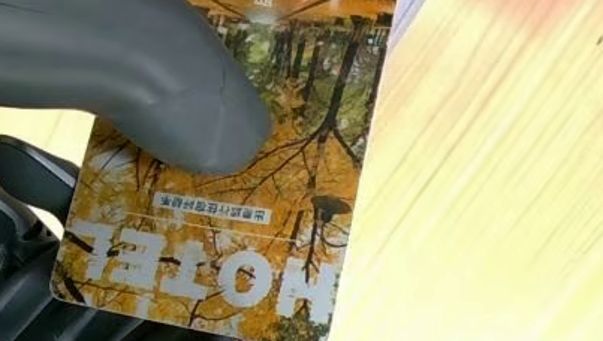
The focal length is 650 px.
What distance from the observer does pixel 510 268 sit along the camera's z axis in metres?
0.362

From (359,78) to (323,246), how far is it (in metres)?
0.033

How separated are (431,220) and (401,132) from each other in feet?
0.173

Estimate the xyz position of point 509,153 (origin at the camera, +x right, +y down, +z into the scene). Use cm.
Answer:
(10.3, -0.8, 33.4)

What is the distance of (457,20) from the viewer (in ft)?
0.978

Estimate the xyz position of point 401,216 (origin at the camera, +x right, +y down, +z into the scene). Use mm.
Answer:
(49, 23, 323)

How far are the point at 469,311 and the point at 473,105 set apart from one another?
0.119m

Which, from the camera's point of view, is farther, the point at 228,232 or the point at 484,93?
the point at 484,93

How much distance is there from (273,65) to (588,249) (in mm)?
308

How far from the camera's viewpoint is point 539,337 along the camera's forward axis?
1.277 feet

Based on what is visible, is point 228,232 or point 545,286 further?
point 545,286

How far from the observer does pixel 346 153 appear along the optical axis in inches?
4.90

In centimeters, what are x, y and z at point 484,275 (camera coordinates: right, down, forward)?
(9.9, 5.8, 35.6)

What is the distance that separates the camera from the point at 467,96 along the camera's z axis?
1.028 feet

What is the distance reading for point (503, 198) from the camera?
34.2 cm

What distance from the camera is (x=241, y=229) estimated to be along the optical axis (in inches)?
4.85

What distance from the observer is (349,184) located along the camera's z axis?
0.123m

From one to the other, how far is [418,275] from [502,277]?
54 millimetres

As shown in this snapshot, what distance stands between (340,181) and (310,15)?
0.034 m

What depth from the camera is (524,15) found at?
0.310 meters

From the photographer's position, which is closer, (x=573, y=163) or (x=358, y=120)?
(x=358, y=120)
